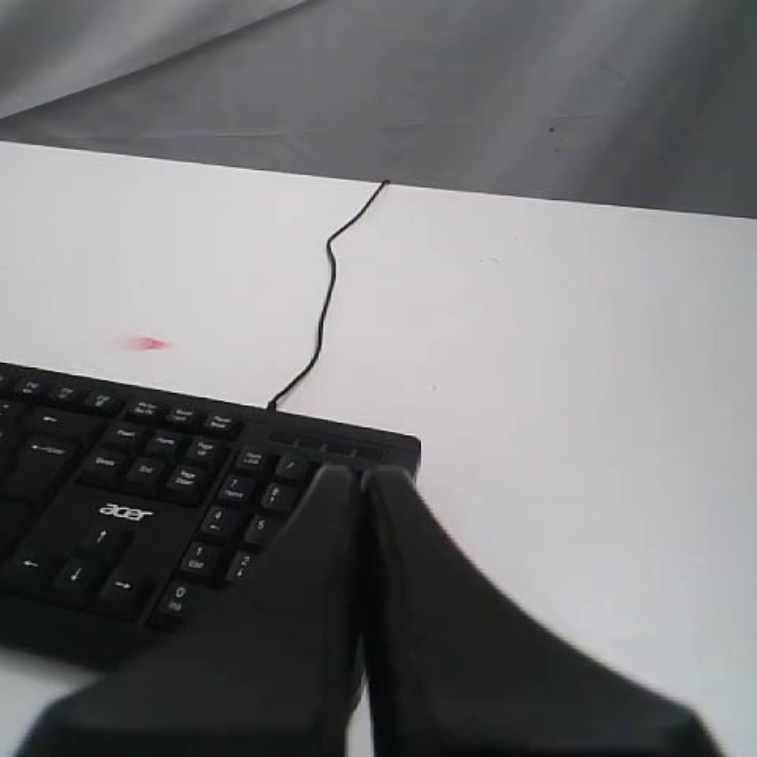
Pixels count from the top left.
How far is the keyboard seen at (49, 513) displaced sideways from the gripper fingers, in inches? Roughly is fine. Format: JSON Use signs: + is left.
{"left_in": 5}
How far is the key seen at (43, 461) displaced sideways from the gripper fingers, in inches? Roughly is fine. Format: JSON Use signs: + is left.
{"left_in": 5}
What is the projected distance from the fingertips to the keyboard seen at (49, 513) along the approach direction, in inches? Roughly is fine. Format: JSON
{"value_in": 7}
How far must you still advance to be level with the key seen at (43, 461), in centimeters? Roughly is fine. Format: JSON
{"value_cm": 20}
